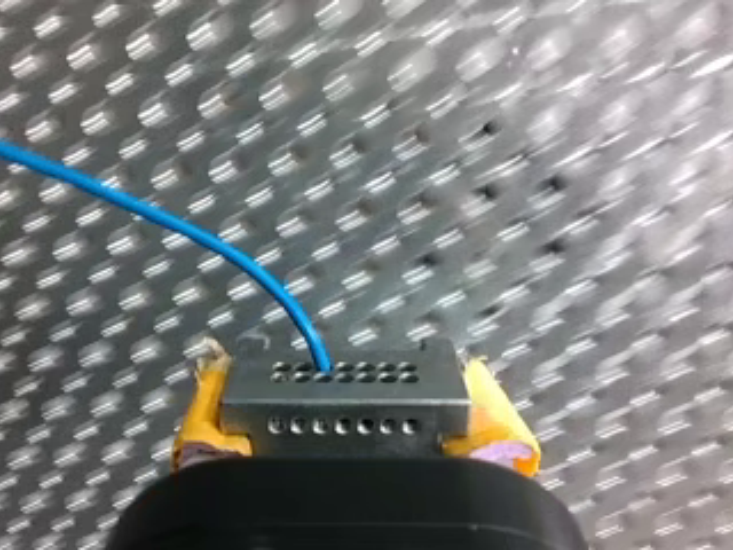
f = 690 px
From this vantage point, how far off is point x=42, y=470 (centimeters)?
26.5cm
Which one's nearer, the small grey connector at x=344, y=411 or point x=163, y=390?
The small grey connector at x=344, y=411
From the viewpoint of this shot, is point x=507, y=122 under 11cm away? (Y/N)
N
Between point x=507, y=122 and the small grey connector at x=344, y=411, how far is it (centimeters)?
12.3cm
